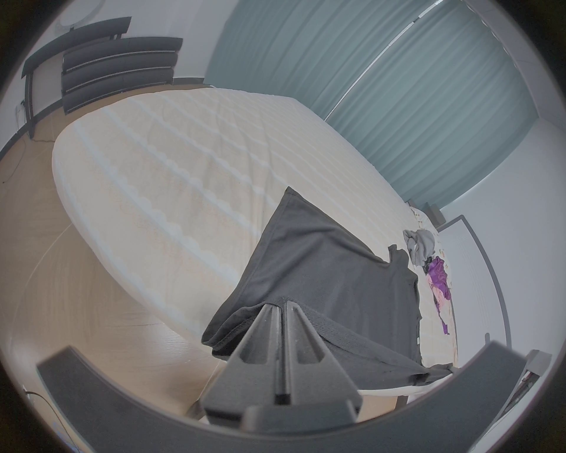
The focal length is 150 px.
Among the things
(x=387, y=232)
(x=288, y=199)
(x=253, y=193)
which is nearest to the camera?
(x=253, y=193)

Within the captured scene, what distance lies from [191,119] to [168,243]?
1.013 feet

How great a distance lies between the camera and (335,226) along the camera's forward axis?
0.316m

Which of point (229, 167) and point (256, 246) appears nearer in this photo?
point (256, 246)

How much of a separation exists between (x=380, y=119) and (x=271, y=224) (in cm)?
162.3

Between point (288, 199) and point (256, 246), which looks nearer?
point (256, 246)

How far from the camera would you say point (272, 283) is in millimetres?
196

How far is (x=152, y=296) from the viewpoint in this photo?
12.8 cm

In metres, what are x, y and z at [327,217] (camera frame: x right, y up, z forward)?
(0.101, 0.021, 0.334)

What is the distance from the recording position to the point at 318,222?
11.83 inches

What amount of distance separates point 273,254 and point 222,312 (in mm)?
104

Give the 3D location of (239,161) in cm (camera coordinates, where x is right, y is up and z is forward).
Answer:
(-8.7, 13.2, 28.7)

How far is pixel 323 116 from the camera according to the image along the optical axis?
1.291 m

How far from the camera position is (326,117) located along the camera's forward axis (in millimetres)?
1289

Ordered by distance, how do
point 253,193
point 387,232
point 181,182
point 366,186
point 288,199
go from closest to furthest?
point 181,182, point 253,193, point 288,199, point 387,232, point 366,186

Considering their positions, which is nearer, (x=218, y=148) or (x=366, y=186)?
(x=218, y=148)

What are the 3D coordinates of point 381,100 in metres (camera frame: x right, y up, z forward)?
(0.902, 1.153, 0.987)

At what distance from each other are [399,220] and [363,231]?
558 mm

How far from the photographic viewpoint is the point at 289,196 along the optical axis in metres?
0.303

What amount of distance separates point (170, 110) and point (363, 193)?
699 millimetres

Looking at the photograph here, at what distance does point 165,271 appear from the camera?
0.469ft

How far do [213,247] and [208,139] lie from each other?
0.776 feet

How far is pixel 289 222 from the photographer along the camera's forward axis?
0.268m
